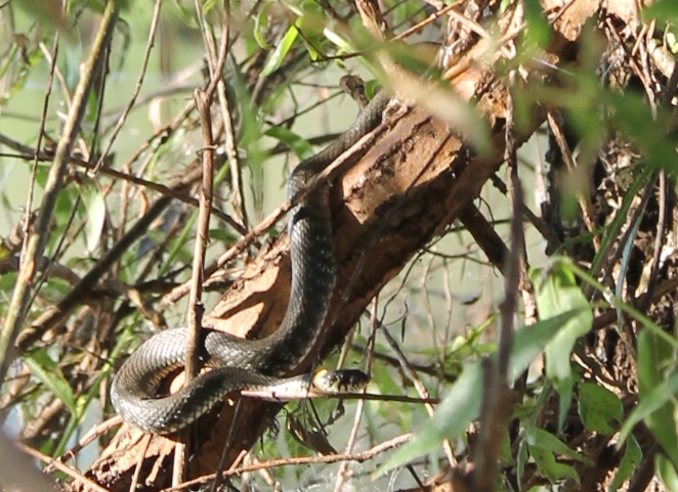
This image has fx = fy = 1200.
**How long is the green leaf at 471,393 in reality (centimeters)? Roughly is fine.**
Roughly 12 cm at its longest.

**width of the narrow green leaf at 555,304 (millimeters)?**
Roughly 28 mm.

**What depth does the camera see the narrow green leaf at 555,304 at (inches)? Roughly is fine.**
Approximately 25 in.

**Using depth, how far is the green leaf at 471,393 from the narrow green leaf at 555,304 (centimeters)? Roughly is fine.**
It's about 10 cm.

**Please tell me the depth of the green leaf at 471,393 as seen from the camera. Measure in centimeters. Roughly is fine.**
About 56 cm.

